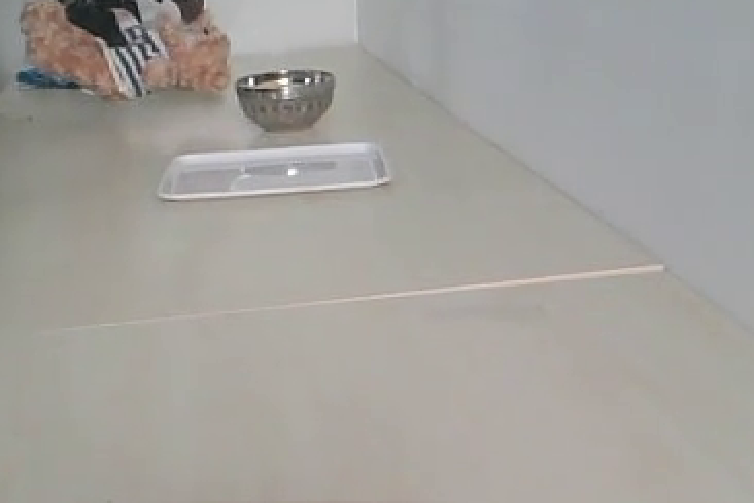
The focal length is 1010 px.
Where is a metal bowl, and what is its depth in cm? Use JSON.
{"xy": [281, 99], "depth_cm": 134.8}
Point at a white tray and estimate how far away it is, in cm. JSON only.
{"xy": [355, 163], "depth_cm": 118.2}
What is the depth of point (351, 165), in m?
1.173
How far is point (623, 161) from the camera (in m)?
0.867
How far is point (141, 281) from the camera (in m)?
0.886
